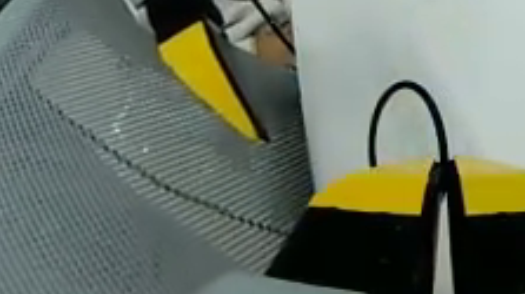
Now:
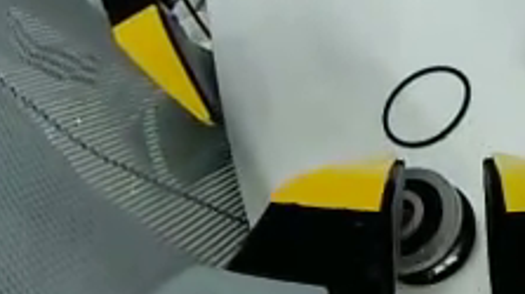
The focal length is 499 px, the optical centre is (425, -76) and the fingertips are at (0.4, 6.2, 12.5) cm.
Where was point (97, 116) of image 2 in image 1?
[165, 144]
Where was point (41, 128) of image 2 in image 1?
[102, 160]
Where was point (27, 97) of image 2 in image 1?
[85, 127]
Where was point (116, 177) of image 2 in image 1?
[188, 212]
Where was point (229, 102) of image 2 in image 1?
[310, 121]
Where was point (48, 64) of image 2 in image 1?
[110, 90]
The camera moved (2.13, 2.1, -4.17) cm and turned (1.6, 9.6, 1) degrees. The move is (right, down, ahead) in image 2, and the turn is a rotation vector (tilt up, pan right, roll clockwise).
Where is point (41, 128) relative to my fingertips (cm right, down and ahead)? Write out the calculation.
Same point in image 1: (102, 160)
Lens distortion: too large to triangulate
Estimated depth ~ 18.8 cm
Right of the camera ~ -20.3 cm
Down from the camera ~ 10.8 cm
Offset = (right, down, depth) - fingertips = (-20.3, 10.8, 18.8) - (0.4, 6.2, 12.5) = (-20.7, 4.6, 6.3) cm
Between the fingers? no
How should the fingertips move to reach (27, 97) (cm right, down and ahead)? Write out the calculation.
Same point in image 1: (85, 127)
Lens distortion: too large to triangulate
Estimated depth ~ 19.6 cm
Right of the camera ~ -21.9 cm
Down from the camera ~ 9.5 cm
Offset = (right, down, depth) - fingertips = (-21.9, 9.5, 19.6) - (0.4, 6.2, 12.5) = (-22.3, 3.3, 7.1) cm
Between the fingers? no
